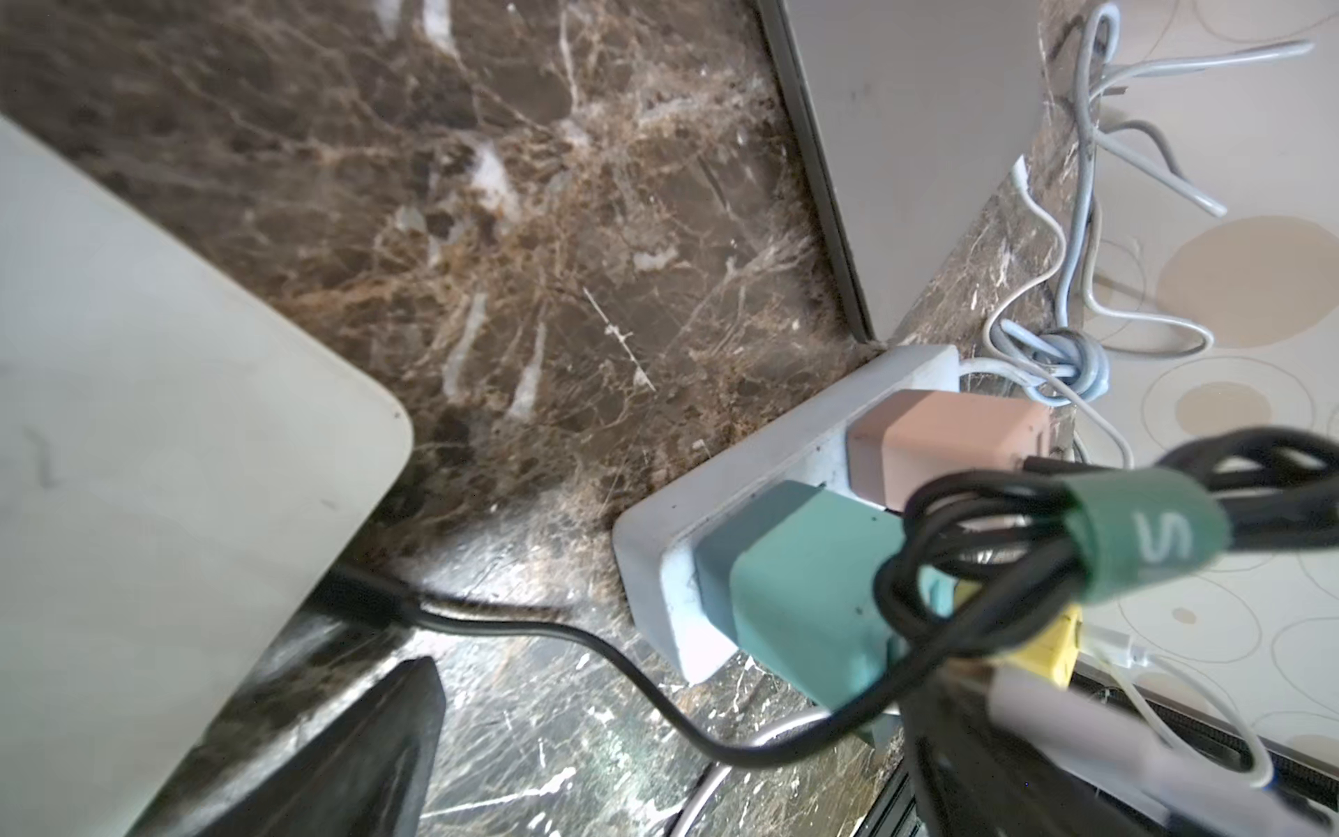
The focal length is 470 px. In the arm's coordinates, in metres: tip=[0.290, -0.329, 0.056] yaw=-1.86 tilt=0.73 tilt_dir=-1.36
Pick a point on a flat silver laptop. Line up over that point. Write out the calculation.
Flat silver laptop: at (144, 435)
Going straight down, the gripper lands at: (564, 594)
Gap right in the picture: about -0.072 m
Gap up in the picture: about 0.052 m
Picture right, in the arm's axes = (cos(yaw), sin(yaw)) = (cos(-1.86), sin(-1.86)) = (-0.285, -0.958)
Picture up, in the arm's axes = (-sin(yaw), cos(yaw)) = (0.958, -0.285)
Move = gap right * picture right + gap up * picture up = -0.072 * (-0.285, -0.958) + 0.052 * (0.958, -0.285) = (0.070, 0.054) m
Target = tip + move = (0.290, -0.329) + (0.070, 0.054) = (0.360, -0.275) m
Distance to move = sqrt(0.070^2 + 0.054^2) = 0.088 m
Lined up already (within 0.02 m)? 0.088 >= 0.02, so no
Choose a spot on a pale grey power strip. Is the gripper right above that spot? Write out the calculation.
Pale grey power strip: at (652, 536)
Going straight down, the gripper lands at: (564, 594)
Gap right in the picture: about 0.016 m
Gap up in the picture: about 0.017 m
Picture right, in the arm's axes = (cos(yaw), sin(yaw)) = (cos(-1.86), sin(-1.86)) = (-0.285, -0.958)
Picture up, in the arm's axes = (-sin(yaw), cos(yaw)) = (0.958, -0.285)
Move = gap right * picture right + gap up * picture up = 0.016 * (-0.285, -0.958) + 0.017 * (0.958, -0.285) = (0.012, -0.020) m
Target = tip + move = (0.290, -0.329) + (0.012, -0.020) = (0.302, -0.349) m
Distance to move = sqrt(0.012^2 + (-0.020)^2) = 0.023 m
Lined up (within 0.02 m)? 0.023 >= 0.02, so no
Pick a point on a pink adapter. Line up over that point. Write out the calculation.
Pink adapter: at (940, 442)
Going straight down, the gripper lands at: (564, 594)
Gap right in the picture: about 0.095 m
Gap up in the picture: about 0.036 m
Picture right, in the arm's axes = (cos(yaw), sin(yaw)) = (cos(-1.86), sin(-1.86)) = (-0.285, -0.958)
Picture up, in the arm's axes = (-sin(yaw), cos(yaw)) = (0.958, -0.285)
Move = gap right * picture right + gap up * picture up = 0.095 * (-0.285, -0.958) + 0.036 * (0.958, -0.285) = (0.007, -0.101) m
Target = tip + move = (0.290, -0.329) + (0.007, -0.101) = (0.297, -0.430) m
Distance to move = sqrt(0.007^2 + (-0.101)^2) = 0.101 m
Lined up already (within 0.02 m)? 0.101 >= 0.02, so no
